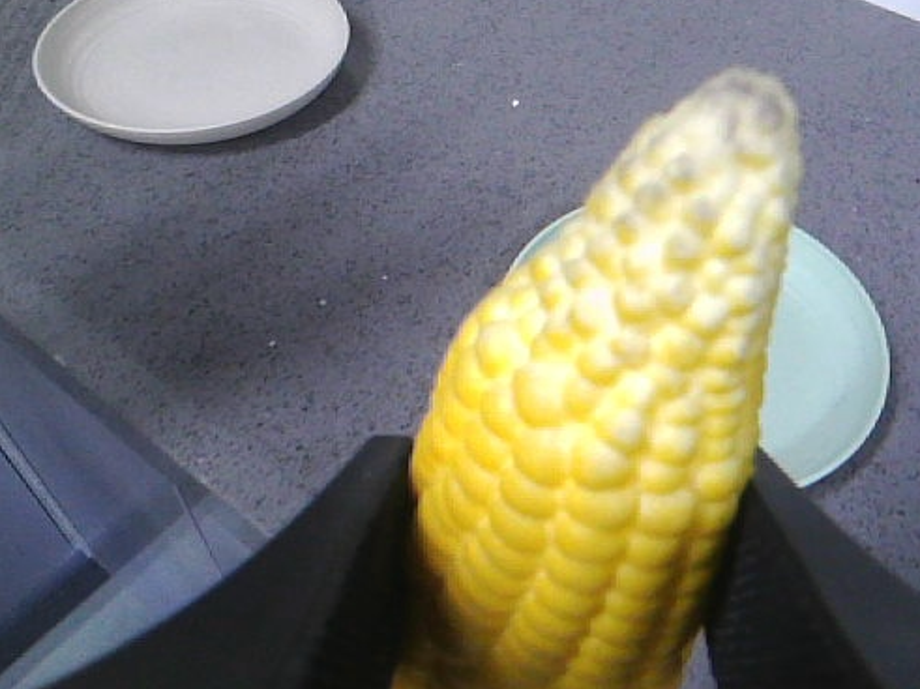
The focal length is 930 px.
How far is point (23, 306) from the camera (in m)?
0.50
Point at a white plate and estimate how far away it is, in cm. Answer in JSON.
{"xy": [193, 47], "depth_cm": 64.6}
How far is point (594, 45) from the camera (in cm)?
67.6
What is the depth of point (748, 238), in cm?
8.8
